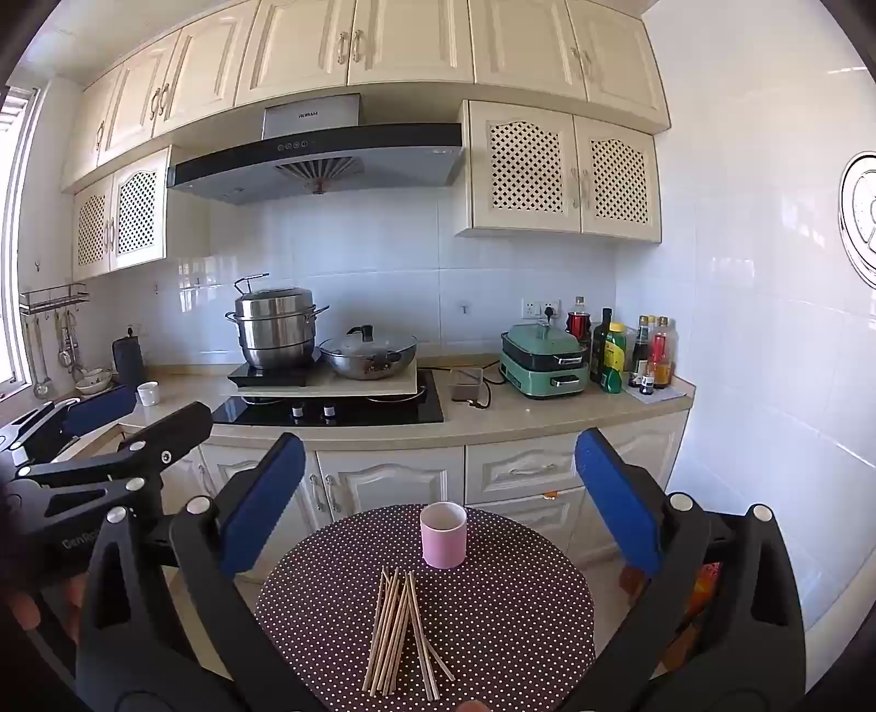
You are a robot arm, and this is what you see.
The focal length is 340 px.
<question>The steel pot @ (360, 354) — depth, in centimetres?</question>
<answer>95.3 cm.</answer>
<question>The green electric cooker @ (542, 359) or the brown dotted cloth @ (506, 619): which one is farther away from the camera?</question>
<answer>The green electric cooker.</answer>
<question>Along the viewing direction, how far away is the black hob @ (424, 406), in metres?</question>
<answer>1.018 m.</answer>
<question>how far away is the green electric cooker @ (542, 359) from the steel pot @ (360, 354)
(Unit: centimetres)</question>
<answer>54.0 cm.</answer>
